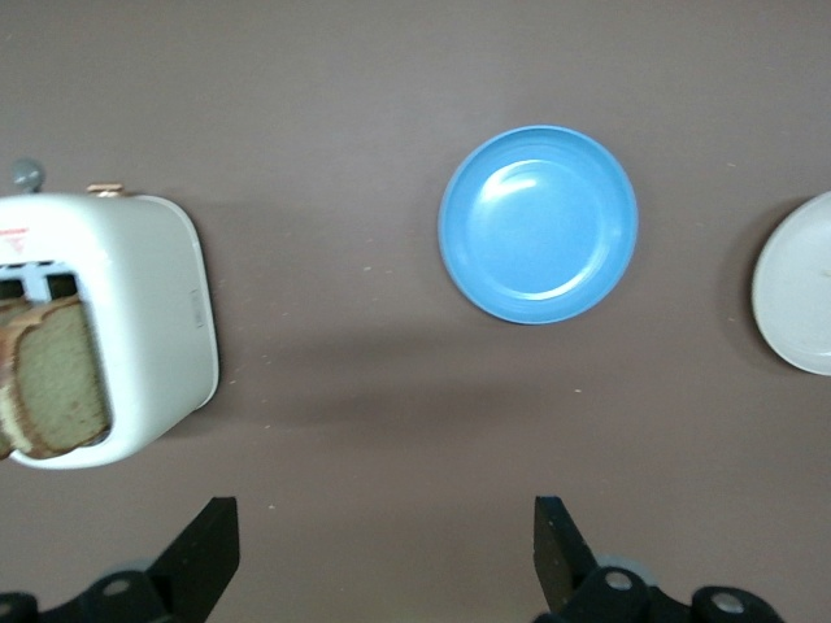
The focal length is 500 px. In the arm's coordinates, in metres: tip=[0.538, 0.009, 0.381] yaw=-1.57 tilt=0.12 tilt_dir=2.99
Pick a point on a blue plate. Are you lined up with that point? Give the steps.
Blue plate: at (538, 217)
Where the gripper would land: (417, 299)
Error right in the image ≈ 0.127 m
Error up in the image ≈ 0.086 m
Image right, in the arm's axes = (cos(yaw), sin(yaw)) = (cos(-1.57), sin(-1.57)) = (0.001, -1.000)
Image up, in the arm's axes = (-sin(yaw), cos(yaw)) = (1.000, 0.001)
Move = error right × image right + error up × image up = 0.127 × (0.001, -1.000) + 0.086 × (1.000, 0.001) = (0.086, -0.127) m
Target = tip + move = (0.538, 0.009) + (0.086, -0.127) = (0.624, -0.118) m
Distance to move = √(0.086² + (-0.127)²) = 0.153 m
Lined up (within 0.02 m)? 0.153 ≥ 0.02, so no
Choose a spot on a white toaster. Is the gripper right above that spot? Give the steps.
White toaster: at (127, 252)
Where the gripper would land: (417, 299)
Error right in the image ≈ -0.227 m
Error up in the image ≈ 0.066 m
Image right, in the arm's axes = (cos(yaw), sin(yaw)) = (cos(-1.57), sin(-1.57)) = (0.001, -1.000)
Image up, in the arm's axes = (-sin(yaw), cos(yaw)) = (1.000, 0.001)
Move = error right × image right + error up × image up = -0.227 × (0.001, -1.000) + 0.066 × (1.000, 0.001) = (0.066, 0.227) m
Target = tip + move = (0.538, 0.009) + (0.066, 0.227) = (0.604, 0.236) m
Distance to move = √(0.066² + 0.227²) = 0.236 m
Lined up (within 0.02 m)? 0.236 ≥ 0.02, so no
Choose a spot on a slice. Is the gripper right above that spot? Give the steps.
Slice: at (53, 405)
Where the gripper would land: (417, 299)
Error right in the image ≈ -0.256 m
Error up in the image ≈ -0.037 m
Image right, in the arm's axes = (cos(yaw), sin(yaw)) = (cos(-1.57), sin(-1.57)) = (0.001, -1.000)
Image up, in the arm's axes = (-sin(yaw), cos(yaw)) = (1.000, 0.001)
Move = error right × image right + error up × image up = -0.256 × (0.001, -1.000) + (-0.037) × (1.000, 0.001) = (-0.037, 0.256) m
Target = tip + move = (0.538, 0.009) + (-0.037, 0.256) = (0.501, 0.265) m
Distance to move = √((-0.037)² + 0.256²) = 0.259 m
Lined up (within 0.02 m)? 0.259 ≥ 0.02, so no
